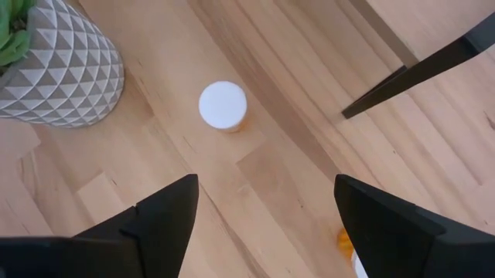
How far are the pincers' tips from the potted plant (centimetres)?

21.7 centimetres

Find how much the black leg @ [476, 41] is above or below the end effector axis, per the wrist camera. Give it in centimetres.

5.8 centimetres up

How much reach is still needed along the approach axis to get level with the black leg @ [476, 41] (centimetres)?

2.5 centimetres

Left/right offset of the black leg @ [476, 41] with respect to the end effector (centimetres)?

9.3 centimetres right

